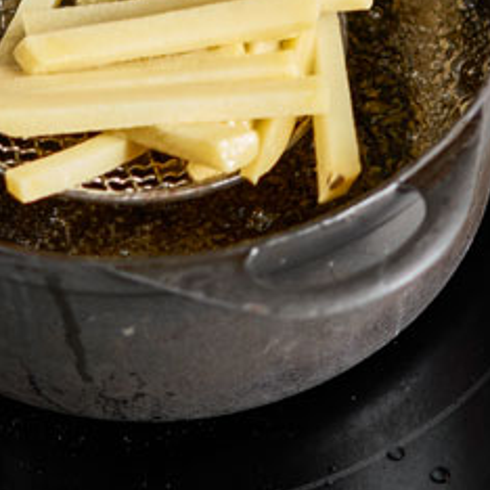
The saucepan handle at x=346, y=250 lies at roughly 60.7 cm from the camera.
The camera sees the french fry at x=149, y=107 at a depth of 65.5 cm.
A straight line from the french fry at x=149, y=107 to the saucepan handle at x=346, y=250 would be 7.9 cm long.
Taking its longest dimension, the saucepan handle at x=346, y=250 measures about 9.2 cm.
